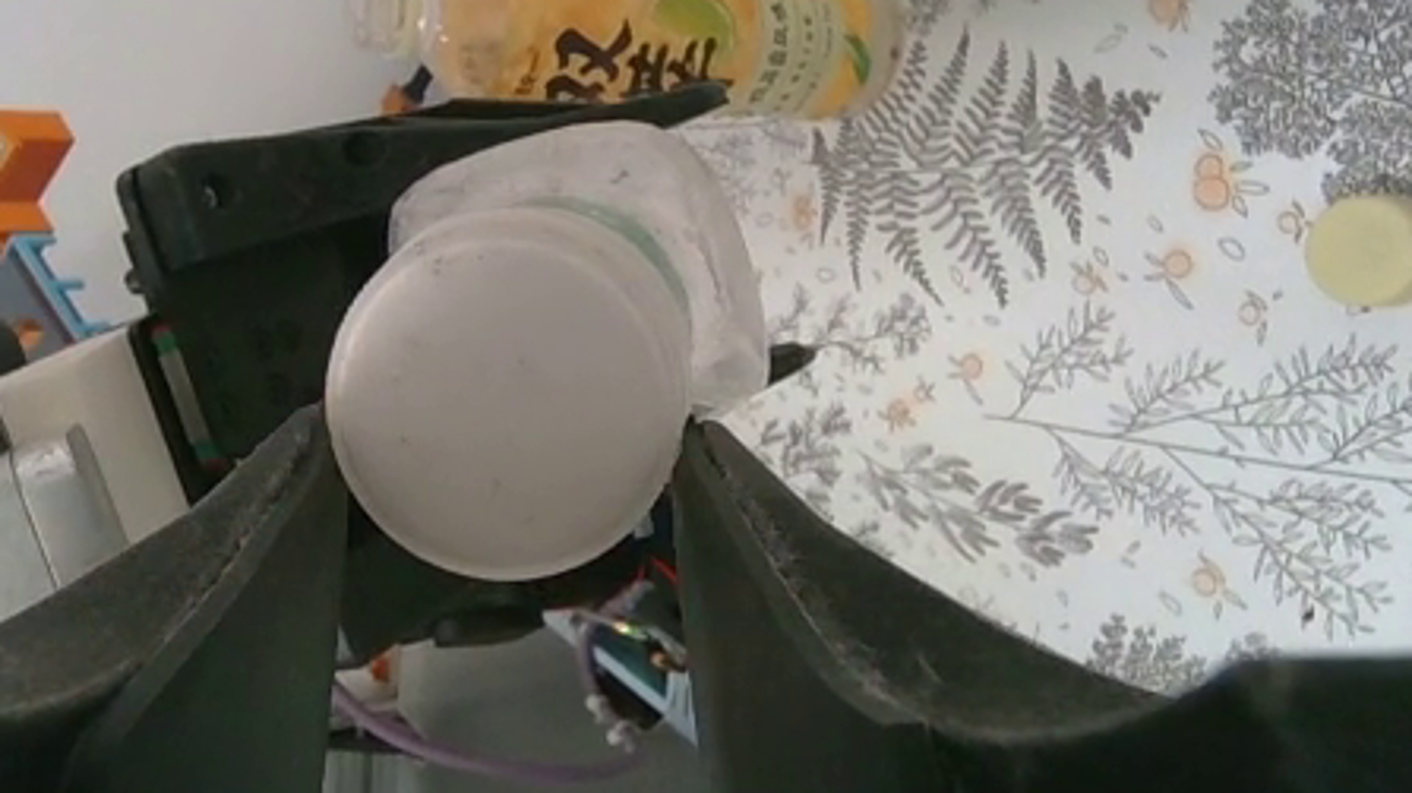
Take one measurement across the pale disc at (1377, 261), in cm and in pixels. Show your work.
True size ≈ 2.9 cm
Edge pixels: (1377, 194), (1377, 304)
Size in pixels = 304 − 194 = 110 px
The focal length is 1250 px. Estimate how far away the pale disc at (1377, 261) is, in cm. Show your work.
Distance from the camera = focal length × true size / size in pixels = 1250 × 2.9 / 110 = 33.0 cm
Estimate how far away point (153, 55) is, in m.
0.799
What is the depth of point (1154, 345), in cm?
38.6
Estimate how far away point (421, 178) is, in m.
0.257
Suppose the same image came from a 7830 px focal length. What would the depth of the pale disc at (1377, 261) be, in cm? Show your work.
Distance from the camera = focal length × true size / size in pixels = 7830 × 2.9 / 110 = 206.4 cm
